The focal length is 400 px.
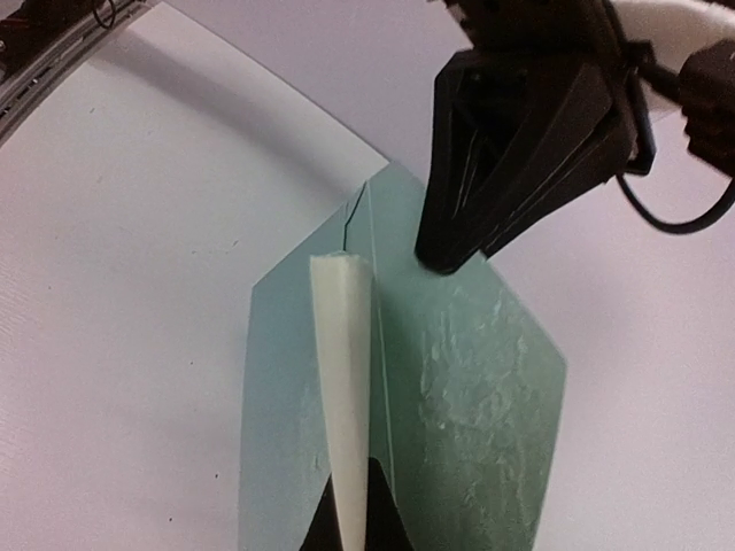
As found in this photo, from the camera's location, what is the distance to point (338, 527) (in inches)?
2.53

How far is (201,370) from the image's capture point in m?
0.337

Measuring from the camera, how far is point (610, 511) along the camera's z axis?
371 mm

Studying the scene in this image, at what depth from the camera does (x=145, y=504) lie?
25.3cm

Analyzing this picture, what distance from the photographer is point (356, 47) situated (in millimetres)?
523

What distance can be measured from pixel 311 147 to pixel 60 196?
0.363 m

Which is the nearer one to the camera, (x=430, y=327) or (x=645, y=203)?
(x=430, y=327)

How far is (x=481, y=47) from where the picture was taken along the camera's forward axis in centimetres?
12.5

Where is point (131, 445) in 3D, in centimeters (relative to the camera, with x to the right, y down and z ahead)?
(-18.7, 13.9, 26.7)

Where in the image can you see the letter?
[346, 367]

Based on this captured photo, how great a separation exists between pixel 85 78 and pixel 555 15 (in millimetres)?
468

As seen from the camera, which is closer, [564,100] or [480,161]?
[564,100]

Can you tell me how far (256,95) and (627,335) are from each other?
634mm

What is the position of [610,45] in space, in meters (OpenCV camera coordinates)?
(0.077, -0.071, 0.090)

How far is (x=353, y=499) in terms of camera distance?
7.1 centimetres

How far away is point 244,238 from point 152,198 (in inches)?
4.41

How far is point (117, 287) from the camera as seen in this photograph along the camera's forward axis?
0.307m

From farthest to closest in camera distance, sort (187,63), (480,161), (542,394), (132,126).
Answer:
(187,63), (132,126), (480,161), (542,394)
